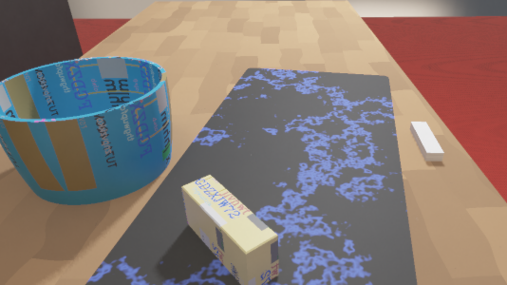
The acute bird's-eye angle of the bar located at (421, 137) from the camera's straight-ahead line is 8°.
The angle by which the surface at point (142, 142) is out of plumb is 5°.
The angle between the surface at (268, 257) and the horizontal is 90°.
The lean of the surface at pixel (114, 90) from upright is 5°.
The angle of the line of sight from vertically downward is 59°.
